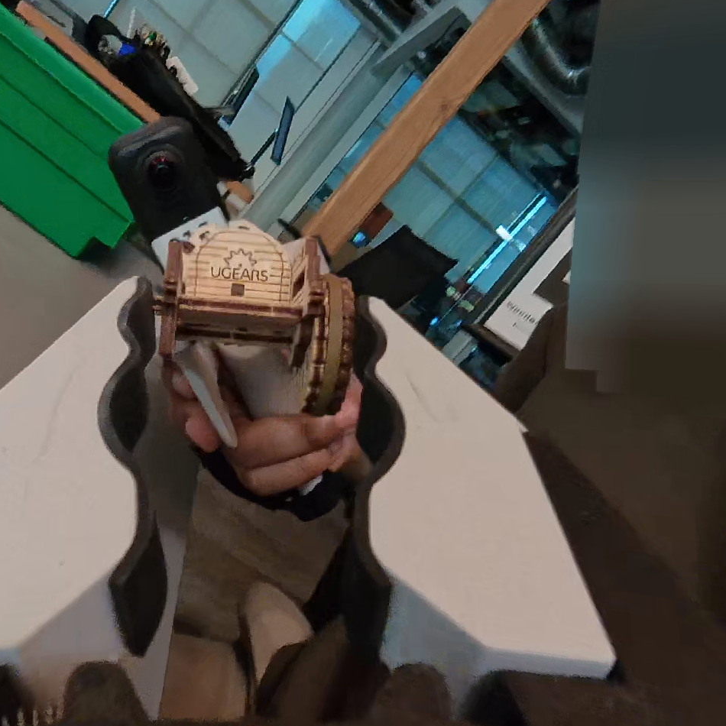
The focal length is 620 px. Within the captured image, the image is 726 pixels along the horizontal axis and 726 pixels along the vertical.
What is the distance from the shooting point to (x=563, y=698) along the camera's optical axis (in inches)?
2.53

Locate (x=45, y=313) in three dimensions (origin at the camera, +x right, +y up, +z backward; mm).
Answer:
(-190, 30, -337)

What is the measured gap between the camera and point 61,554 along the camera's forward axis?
2.67 inches

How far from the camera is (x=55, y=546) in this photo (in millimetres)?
69

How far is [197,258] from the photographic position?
14.6cm

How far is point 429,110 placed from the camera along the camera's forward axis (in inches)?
110.06

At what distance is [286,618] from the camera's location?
0.390 m

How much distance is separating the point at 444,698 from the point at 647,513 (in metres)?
0.247

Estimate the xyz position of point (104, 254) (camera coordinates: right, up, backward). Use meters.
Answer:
(-0.236, 0.098, -0.517)

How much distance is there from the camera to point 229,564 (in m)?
1.704

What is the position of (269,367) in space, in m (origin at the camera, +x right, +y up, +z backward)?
(-0.044, -0.001, -0.267)

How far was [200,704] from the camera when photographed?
0.265 m

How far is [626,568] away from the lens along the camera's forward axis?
78 millimetres
